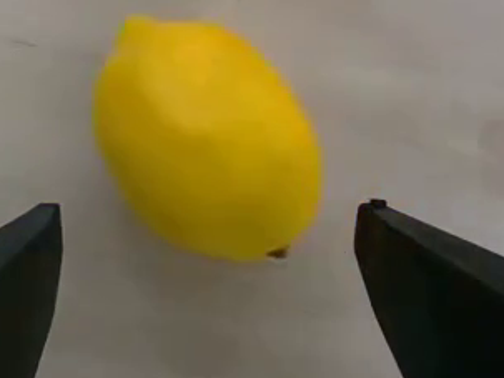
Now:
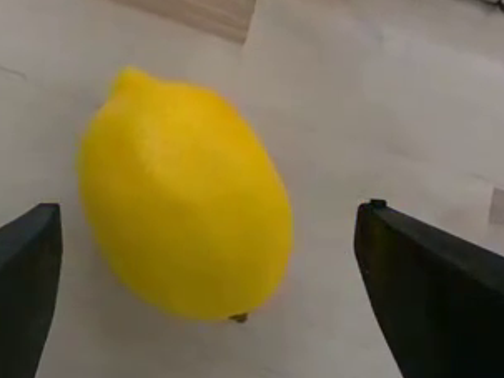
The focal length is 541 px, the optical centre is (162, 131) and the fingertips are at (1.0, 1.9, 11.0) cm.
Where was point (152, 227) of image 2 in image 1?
[172, 170]
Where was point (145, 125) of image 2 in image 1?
[152, 69]
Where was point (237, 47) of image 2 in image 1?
out of view
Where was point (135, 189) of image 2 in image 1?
[150, 137]
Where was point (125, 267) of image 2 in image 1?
[151, 214]
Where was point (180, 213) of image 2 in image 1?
[199, 152]
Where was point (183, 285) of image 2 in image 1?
[211, 223]
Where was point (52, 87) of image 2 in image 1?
[62, 52]
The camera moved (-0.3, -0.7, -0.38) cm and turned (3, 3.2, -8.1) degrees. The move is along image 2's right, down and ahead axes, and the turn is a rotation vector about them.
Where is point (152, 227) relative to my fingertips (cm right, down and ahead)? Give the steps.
In image 1: (172, 170)
Lens distortion: small
With the camera's turn undone = (172, 170) rotated by (-3, -3.2, 8.1) degrees = (134, 197)
Disparity in y = 197 - 227 = -30 px
Pixels from centre = 197 - 131 = 66 px
Depth = (focal length * move down - pixels from centre * move ahead) / disparity = (541 * (-0.7) - 66 * (-0.38)) / (-30) = (-378.7 - (-25.08)) / (-30) = -353.62 / (-30) = 11.8 cm
Right of the camera = (x - centre x) * depth / focal length = (152 - 162) * 11.8 / 541 = -0.2 cm
Down from the camera = (y - centre y) * depth / focal length = (227 - 131) * 11.8 / 541 = 2.1 cm
From the fingertips = (right, down, depth) - fingertips = (-0.2, 2.1, 11.8) - (1.0, 1.9, 11.0) = (-1.2, 0.2, 0.8) cm
Between the fingers? maybe
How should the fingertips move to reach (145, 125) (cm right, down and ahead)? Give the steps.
In image 1: (152, 69)
Lens distortion: small
With the camera's turn undone = (152, 69) rotated by (-3, -3.2, 8.1) degrees = (129, 94)
Disparity in y = 94 - 125 = -31 px
Pixels from centre = 94 - 131 = -37 px
Depth = (focal length * move down - pixels from centre * move ahead) / disparity = (541 * (-0.7) - (-37) * (-0.38)) / (-31) = (-378.7 - 14.06) / (-31) = -392.76 / (-31) = 12.7 cm
Right of the camera = (x - centre x) * depth / focal length = (145 - 162) * 12.7 / 541 = -0.4 cm
Down from the camera = (y - centre y) * depth / focal length = (125 - 131) * 12.7 / 541 = -0.1 cm
From the fingertips = (right, down, depth) - fingertips = (-0.4, -0.1, 12.7) - (1.0, 1.9, 11.0) = (-1.4, -2.0, 1.7) cm
Between the fingers? no
